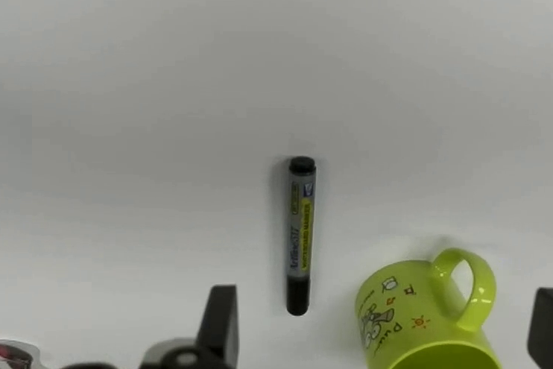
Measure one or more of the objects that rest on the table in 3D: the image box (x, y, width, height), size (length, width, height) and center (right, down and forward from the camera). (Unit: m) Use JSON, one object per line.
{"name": "black marker pen", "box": [287, 157, 29, 158], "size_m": [0.125, 0.017, 0.018], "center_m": [0.017, 0.040, 0.396]}

